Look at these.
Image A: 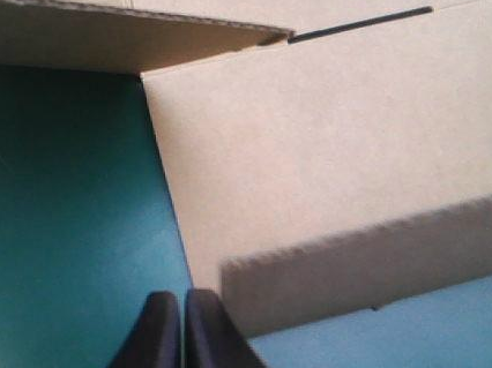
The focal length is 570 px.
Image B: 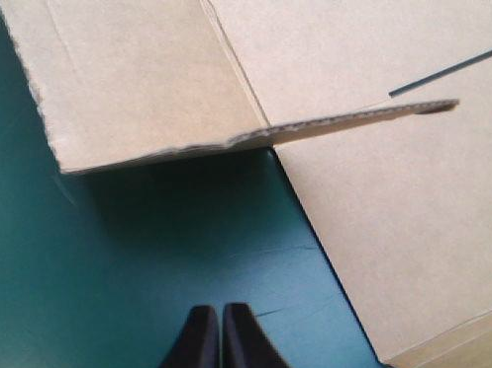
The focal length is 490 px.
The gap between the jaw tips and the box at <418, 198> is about 131 mm.
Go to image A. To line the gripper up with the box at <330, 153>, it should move 57 mm to the right and 6 mm up.
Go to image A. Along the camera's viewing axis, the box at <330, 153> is 214 mm out.
